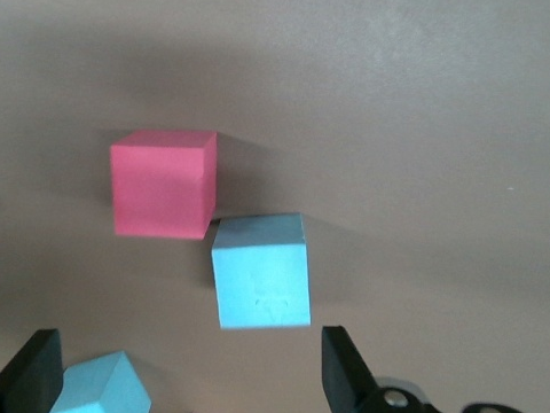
Prompt: Sweeping a sheet leftward across the whole view, which ends up covered last: the light blue block near (258,250) or the red block near (164,170)? Return JSON.
Response: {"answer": "the red block"}

Prompt: Were the red block near (164,170) swapped with the light blue block near (258,250), would the red block near (164,170) move toward the right side of the frame? Return JSON.
Response: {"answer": "yes"}

